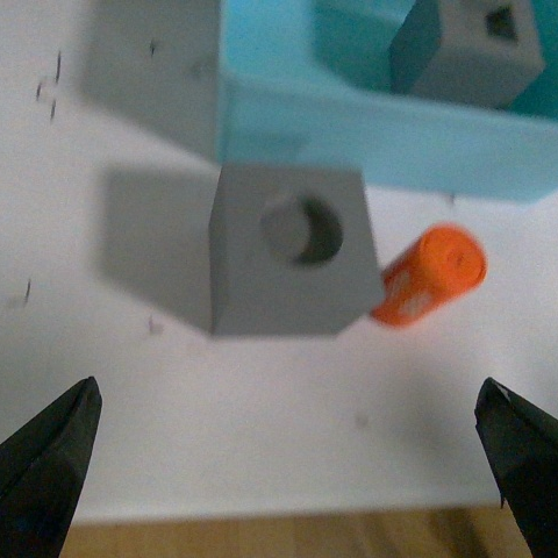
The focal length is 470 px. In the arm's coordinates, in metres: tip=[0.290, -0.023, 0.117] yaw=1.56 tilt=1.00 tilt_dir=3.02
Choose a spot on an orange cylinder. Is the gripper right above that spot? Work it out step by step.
Orange cylinder: at (444, 264)
Going straight down, the gripper lands at: (185, 468)
Offset right in the picture ≈ 0.138 m
Offset up in the picture ≈ 0.110 m
Picture right, in the arm's axes = (cos(yaw), sin(yaw)) = (cos(1.56), sin(1.56)) = (0.011, 1.000)
Picture up, in the arm's axes = (-sin(yaw), cos(yaw)) = (-1.000, 0.011)
Move = offset right * picture right + offset up * picture up = 0.138 * (0.011, 1.000) + 0.110 * (-1.000, 0.011) = (-0.108, 0.139) m
Target = tip + move = (0.290, -0.023) + (-0.108, 0.139) = (0.182, 0.116) m
Length of the move = sqrt((-0.108)^2 + 0.139^2) = 0.176 m
Lined up (within 0.02 m)? 0.176 >= 0.02, so no
